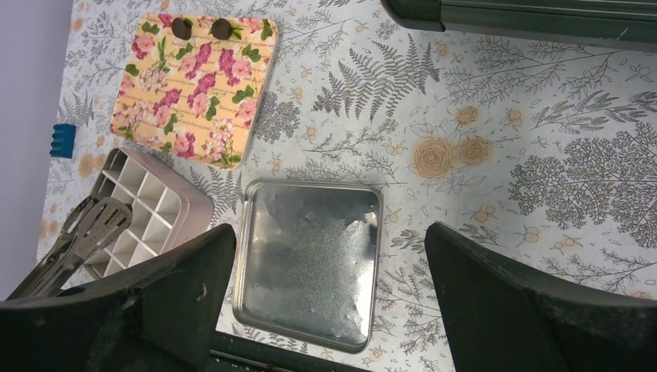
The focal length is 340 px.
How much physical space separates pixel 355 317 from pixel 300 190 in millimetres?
163

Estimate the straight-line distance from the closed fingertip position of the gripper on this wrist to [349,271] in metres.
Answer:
0.246

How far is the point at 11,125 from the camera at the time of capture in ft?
2.094

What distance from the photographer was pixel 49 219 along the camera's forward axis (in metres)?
0.636

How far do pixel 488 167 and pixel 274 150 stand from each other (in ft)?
0.846

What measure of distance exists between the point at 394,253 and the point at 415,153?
112 millimetres

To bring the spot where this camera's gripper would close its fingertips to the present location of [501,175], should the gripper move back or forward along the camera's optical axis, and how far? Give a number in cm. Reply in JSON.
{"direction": "forward", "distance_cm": 18.2}

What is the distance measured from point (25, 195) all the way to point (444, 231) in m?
0.843

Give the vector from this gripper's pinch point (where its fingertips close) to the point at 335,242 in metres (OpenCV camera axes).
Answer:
(0.005, 0.043, 0.245)

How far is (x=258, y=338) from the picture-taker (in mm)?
423

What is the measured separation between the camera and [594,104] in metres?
0.306

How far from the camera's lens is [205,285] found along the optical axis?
11.4 cm

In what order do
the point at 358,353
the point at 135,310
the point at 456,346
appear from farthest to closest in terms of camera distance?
the point at 358,353
the point at 456,346
the point at 135,310

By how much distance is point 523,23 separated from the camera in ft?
0.640

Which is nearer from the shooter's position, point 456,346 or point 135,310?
point 135,310

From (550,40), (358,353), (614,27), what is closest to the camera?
(614,27)

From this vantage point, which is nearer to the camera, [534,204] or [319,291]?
[534,204]

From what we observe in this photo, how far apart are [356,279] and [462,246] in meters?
0.282

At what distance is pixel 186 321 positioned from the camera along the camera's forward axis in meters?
0.100

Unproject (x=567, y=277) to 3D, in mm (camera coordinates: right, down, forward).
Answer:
(214, 80, 300)

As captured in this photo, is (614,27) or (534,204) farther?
(534,204)

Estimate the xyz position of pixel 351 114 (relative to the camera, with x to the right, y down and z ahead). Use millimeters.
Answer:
(23, -91, 404)

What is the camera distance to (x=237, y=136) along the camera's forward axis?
0.466 metres

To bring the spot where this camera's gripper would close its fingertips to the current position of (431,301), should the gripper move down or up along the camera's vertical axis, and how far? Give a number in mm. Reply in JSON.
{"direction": "down", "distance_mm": 97}

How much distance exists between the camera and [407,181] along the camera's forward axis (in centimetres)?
36.8

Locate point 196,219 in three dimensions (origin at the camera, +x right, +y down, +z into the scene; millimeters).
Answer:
(-181, 40, 447)

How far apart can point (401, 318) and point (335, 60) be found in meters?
0.315
